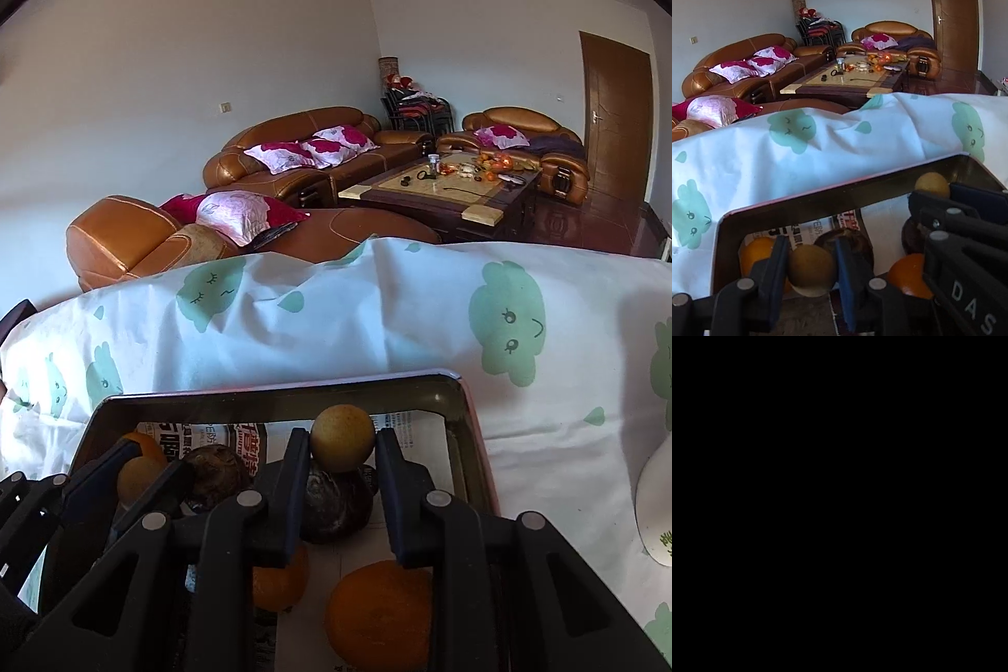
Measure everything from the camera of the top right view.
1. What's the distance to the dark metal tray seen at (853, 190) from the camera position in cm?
15.0
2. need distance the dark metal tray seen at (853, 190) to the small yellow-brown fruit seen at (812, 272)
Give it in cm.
6.9
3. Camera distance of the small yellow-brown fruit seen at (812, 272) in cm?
9.3
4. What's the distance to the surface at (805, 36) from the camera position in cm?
343.3
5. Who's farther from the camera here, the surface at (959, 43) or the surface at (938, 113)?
surface at (959, 43)
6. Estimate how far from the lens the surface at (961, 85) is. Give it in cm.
282.7
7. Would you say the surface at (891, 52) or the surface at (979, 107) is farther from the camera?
surface at (891, 52)
